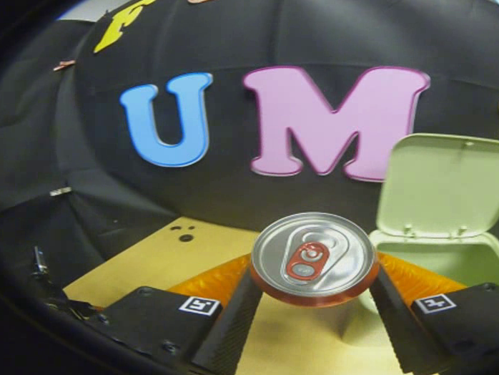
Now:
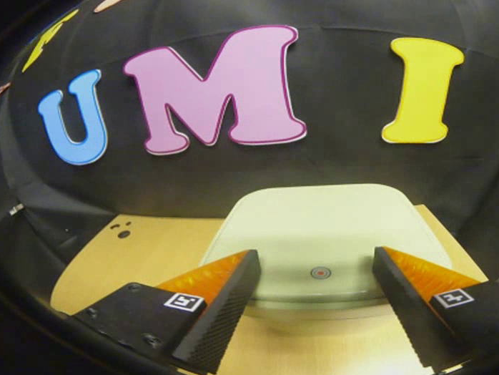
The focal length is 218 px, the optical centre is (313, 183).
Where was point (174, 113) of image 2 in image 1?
[294, 138]
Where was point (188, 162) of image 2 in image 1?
[288, 183]
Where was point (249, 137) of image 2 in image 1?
[363, 173]
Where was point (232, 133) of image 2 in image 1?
[348, 167]
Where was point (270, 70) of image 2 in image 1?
[400, 115]
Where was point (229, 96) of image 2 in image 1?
[356, 132]
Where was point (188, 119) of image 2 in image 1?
[308, 146]
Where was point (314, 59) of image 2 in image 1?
[437, 108]
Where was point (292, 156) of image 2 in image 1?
hidden
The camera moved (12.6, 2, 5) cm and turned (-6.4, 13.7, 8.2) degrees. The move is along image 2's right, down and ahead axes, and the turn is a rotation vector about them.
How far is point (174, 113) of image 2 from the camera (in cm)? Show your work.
In image 1: (294, 138)
Lens distortion: too large to triangulate
Depth by eye ≈ 35.5 cm
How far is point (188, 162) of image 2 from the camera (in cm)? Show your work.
In image 1: (288, 183)
Lens distortion: too large to triangulate
Depth by eye ≈ 44.8 cm
